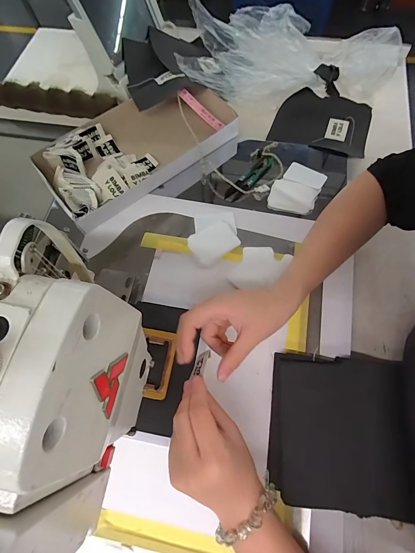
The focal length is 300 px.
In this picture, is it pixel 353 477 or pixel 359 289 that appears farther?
pixel 359 289

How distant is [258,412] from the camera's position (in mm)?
351

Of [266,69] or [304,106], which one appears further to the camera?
[304,106]

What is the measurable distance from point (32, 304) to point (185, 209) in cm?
34.6

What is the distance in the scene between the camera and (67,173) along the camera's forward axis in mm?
473

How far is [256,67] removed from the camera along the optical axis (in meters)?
0.52

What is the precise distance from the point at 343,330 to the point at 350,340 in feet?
0.05

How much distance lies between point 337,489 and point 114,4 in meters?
0.76

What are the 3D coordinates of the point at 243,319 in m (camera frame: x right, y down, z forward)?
(0.036, 0.044, 0.303)

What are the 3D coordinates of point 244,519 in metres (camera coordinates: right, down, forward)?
(0.032, 0.209, 0.256)

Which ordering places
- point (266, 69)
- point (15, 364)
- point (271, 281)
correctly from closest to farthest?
1. point (15, 364)
2. point (271, 281)
3. point (266, 69)

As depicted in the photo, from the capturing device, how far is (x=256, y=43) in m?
0.51

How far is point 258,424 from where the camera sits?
34.6 cm

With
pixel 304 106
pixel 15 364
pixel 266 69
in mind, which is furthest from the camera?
pixel 304 106

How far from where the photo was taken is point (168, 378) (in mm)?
366

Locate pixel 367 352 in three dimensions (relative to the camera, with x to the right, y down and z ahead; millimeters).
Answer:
(211, 100, 394)

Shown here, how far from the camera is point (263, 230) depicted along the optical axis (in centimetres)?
44.4

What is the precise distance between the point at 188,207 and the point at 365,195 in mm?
242

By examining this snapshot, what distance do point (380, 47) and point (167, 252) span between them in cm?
53.9

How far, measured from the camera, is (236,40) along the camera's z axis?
514 millimetres

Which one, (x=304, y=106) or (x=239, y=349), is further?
(x=304, y=106)

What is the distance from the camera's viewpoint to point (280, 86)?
51.5cm

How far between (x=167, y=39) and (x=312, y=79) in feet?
0.91
